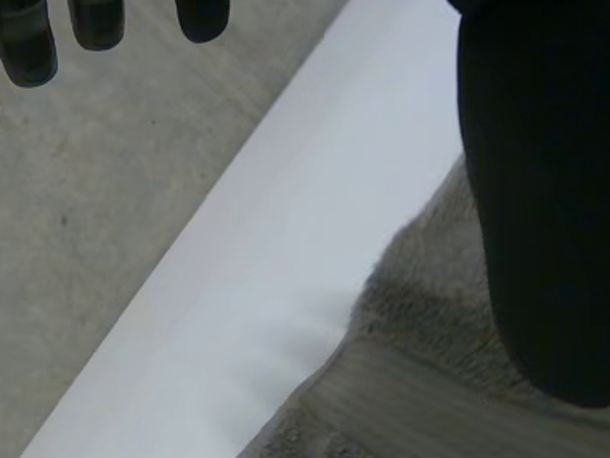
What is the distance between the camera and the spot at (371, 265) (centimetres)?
31.6

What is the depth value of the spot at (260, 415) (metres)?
0.303

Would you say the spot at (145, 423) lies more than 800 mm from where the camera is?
no

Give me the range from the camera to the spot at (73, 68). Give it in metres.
0.580

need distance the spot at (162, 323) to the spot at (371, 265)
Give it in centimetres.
24.1

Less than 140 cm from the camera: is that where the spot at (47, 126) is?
yes

